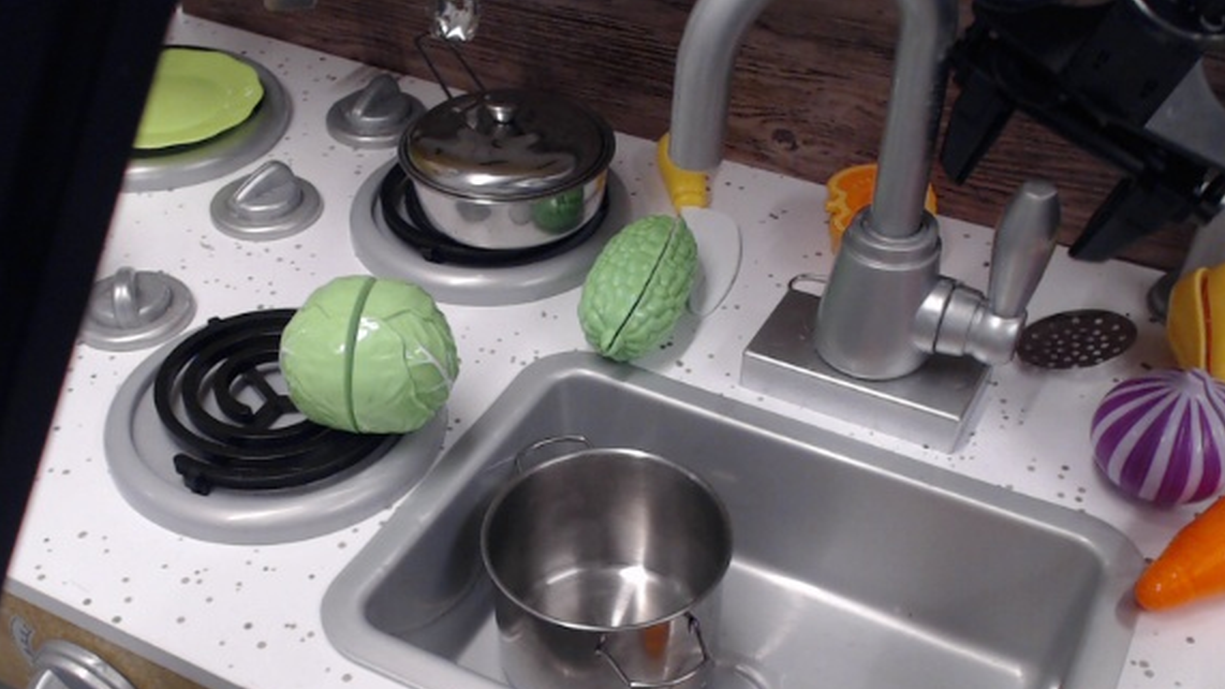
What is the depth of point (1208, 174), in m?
0.424
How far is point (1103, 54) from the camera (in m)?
0.395
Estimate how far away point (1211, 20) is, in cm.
36.6
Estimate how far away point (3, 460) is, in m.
0.163
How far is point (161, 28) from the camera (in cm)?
14.6
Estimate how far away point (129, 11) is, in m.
0.142
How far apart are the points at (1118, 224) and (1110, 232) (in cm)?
0.7
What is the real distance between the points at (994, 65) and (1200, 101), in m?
0.065
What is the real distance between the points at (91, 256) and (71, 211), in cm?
0.6
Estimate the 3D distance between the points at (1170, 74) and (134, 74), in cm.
33.8
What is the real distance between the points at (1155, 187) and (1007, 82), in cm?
6.0
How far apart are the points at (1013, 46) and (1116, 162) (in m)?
0.055
